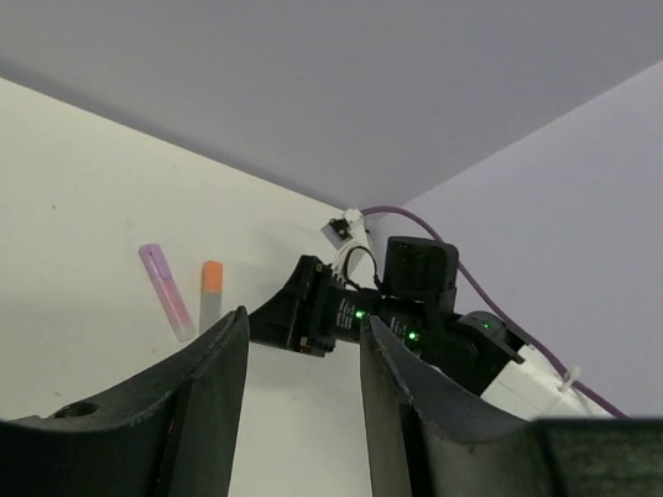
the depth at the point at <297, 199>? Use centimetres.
Close to 85.5 centimetres.
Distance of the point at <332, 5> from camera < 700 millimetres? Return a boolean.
true
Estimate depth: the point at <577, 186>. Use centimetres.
I'd estimate 81.7 centimetres.
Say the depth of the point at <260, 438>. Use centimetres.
57.3 centimetres from the camera.
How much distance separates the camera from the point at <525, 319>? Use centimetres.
It's roughly 82.8 centimetres from the lens.
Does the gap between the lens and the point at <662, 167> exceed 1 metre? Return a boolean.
false
